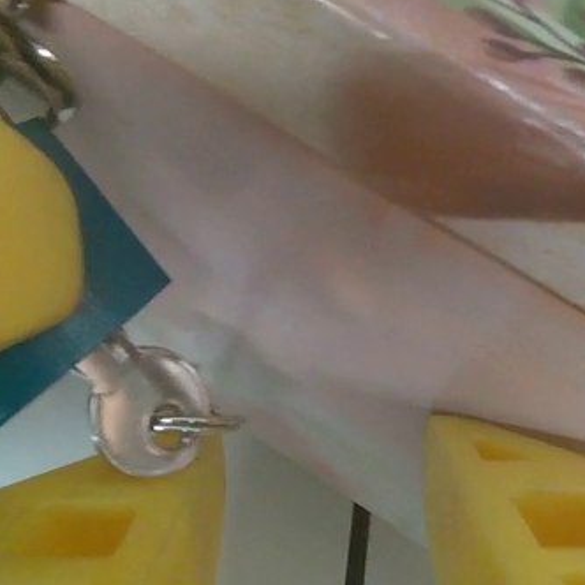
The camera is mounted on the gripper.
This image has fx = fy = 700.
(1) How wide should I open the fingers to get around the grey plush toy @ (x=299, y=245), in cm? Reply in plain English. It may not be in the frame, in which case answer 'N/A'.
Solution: N/A
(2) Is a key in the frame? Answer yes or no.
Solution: yes
